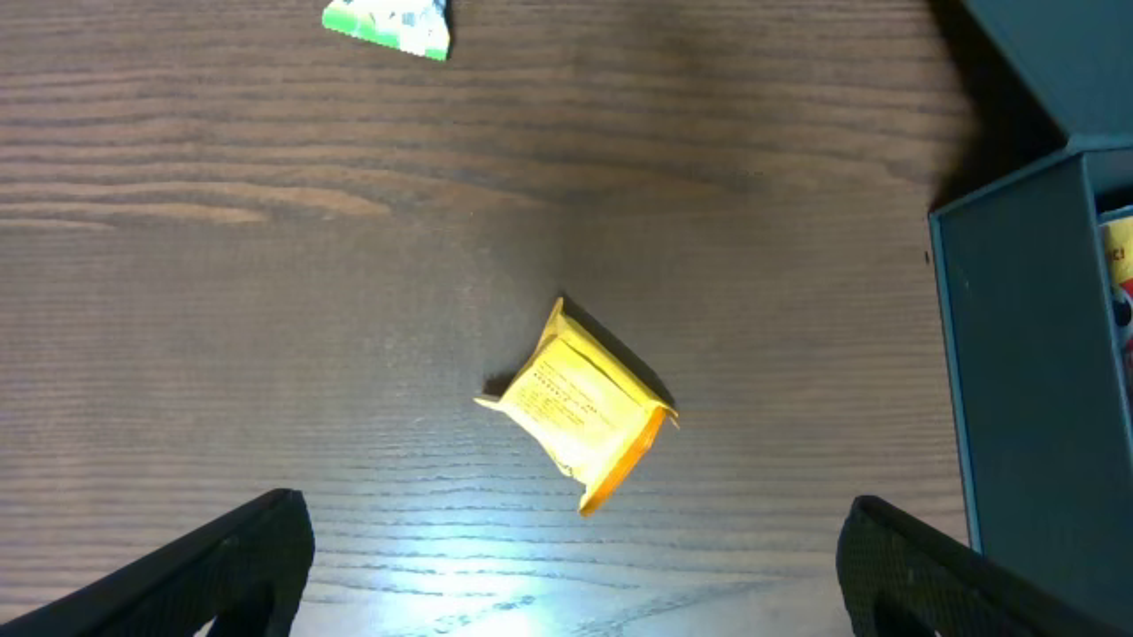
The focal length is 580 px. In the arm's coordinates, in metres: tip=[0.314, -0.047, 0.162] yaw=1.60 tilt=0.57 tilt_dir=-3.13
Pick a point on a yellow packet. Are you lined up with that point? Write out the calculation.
Yellow packet: at (579, 406)
Spot straight below the gripper: (564, 439)
Gap right in the image ≈ 0.006 m
Gap up in the image ≈ 0.014 m
Image right, in the arm's axes = (cos(yaw), sin(yaw)) = (cos(1.60), sin(1.60)) = (-0.029, 1.000)
Image up, in the arm's axes = (-sin(yaw), cos(yaw)) = (-1.000, -0.029)
Move = gap right * image right + gap up * image up = 0.006 * (-0.029, 1.000) + 0.014 * (-1.000, -0.029) = (-0.014, 0.006) m
Goal = tip + move = (0.314, -0.047) + (-0.014, 0.006) = (0.300, -0.041) m
Length of the move = sqrt((-0.014)^2 + 0.006^2) = 0.015 m
Lined up (within 0.02 m)? 0.015 < 0.02, so yes
